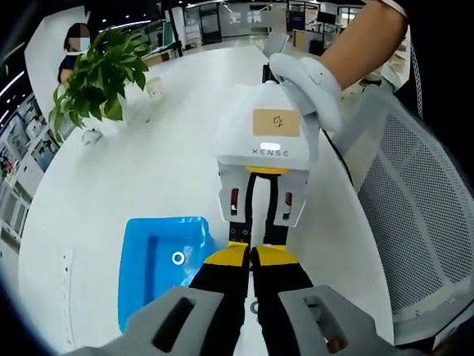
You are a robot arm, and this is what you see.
<question>From the camera's view, to reach the tan label, which way must the blue tray at pixel (165, 249) travel horizontally?</question>
<answer>right</answer>
<question>hey, quick one: if someone slid the blue tray at pixel (165, 249) over to the tan label, would it be getting closer to the camera or farther from it?</question>
<answer>closer</answer>
<question>Which side of the image should the leafy potted plant move toward to become horizontally centred?</question>
<answer>right</answer>
<question>Image-space vertical direction needed to move the tan label onto the leafy potted plant: up or down?</question>
<answer>up</answer>
<question>The tan label doesn't move, so does the leafy potted plant have to travel farther from the camera or closer to the camera to get to it?</question>
<answer>closer</answer>
<question>with the tan label as reference, is the blue tray at pixel (165, 249) up or down in the image</question>
<answer>down</answer>
